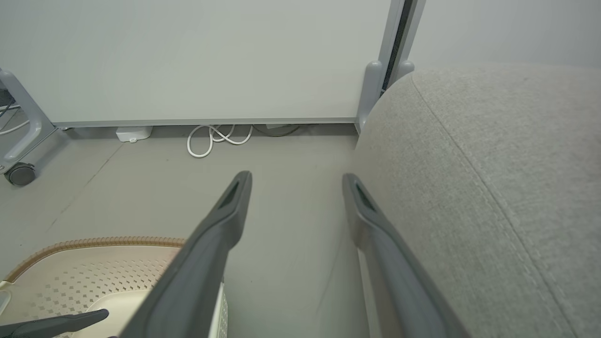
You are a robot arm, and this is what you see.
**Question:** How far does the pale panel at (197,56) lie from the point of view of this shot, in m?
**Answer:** Depth: 0.544 m.

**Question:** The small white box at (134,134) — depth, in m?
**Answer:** Roughly 0.709 m.

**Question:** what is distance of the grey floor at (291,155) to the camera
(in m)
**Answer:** I'd estimate 0.679 m.

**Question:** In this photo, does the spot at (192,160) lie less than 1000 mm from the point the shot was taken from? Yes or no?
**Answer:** Yes

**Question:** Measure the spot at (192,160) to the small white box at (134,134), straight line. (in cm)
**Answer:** roughly 23.4 cm

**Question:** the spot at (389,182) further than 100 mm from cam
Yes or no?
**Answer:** Yes

